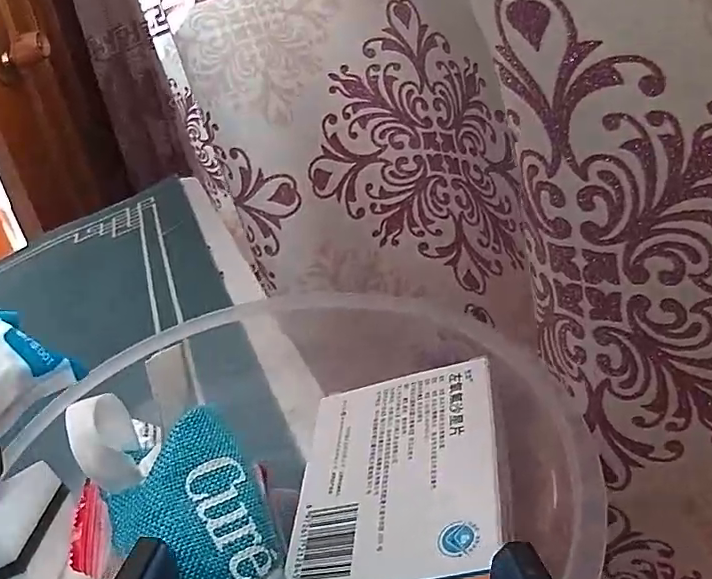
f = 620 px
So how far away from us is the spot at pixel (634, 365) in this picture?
About 15.8 cm.

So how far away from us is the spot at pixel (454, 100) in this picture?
About 26.0 cm.

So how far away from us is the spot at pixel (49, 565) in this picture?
About 15.5 cm.

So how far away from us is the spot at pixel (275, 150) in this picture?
About 27.1 cm.

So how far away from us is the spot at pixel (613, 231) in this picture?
About 14.3 cm.

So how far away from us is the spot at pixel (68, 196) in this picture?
About 89.1 cm.

